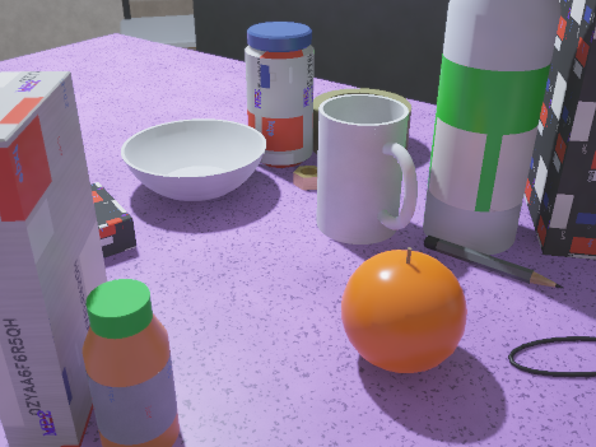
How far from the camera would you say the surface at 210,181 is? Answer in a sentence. It's about 529mm away.
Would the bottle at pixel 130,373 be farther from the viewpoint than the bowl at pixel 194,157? No.
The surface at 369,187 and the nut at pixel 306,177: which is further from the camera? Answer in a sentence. The more distant is the nut at pixel 306,177.
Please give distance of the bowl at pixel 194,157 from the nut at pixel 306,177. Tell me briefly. About 124mm apart.
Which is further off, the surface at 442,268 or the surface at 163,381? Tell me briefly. Farther: the surface at 442,268
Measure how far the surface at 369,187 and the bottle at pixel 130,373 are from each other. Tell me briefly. 252mm
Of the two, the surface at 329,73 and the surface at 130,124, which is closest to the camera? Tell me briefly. The surface at 130,124, by the look of it.
